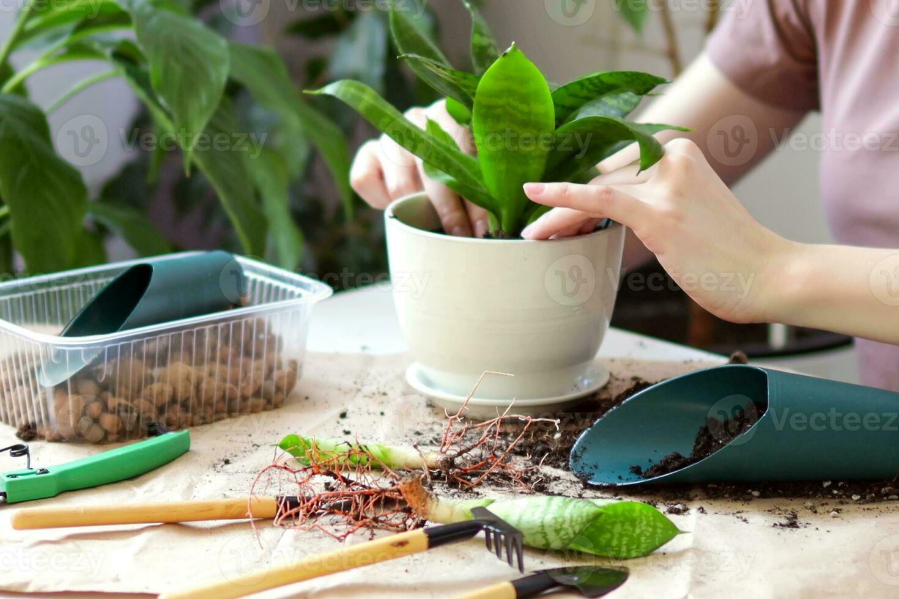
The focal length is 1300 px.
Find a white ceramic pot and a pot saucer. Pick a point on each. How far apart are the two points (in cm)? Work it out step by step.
White ceramic pot: at (500, 304), depth ≈ 78.0 cm
Pot saucer: at (499, 406), depth ≈ 81.1 cm
Gap in the image plane ≈ 6.4 cm
Depth gap = 81.1 - 78.0 = 3.1 cm
Distance = √(gap in the image plane² + depth gap²) = √(6.4² + 3.1²) = 7.1 cm
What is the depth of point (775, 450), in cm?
70.3
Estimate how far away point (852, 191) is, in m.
0.97
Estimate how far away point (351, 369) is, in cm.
92.6
